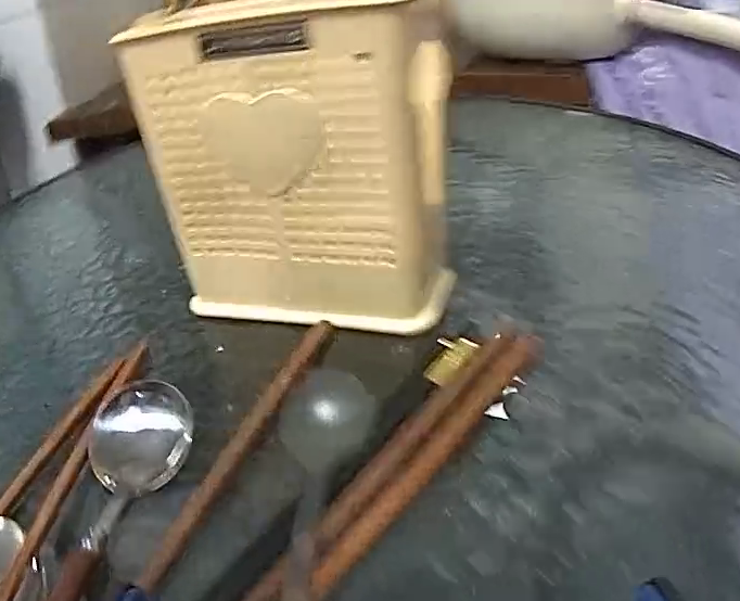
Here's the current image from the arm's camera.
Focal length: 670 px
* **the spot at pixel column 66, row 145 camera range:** 41in
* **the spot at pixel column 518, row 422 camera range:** 10in
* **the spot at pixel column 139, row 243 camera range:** 18in
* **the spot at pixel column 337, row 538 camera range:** 9in
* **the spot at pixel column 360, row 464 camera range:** 10in
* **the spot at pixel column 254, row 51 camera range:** 11in
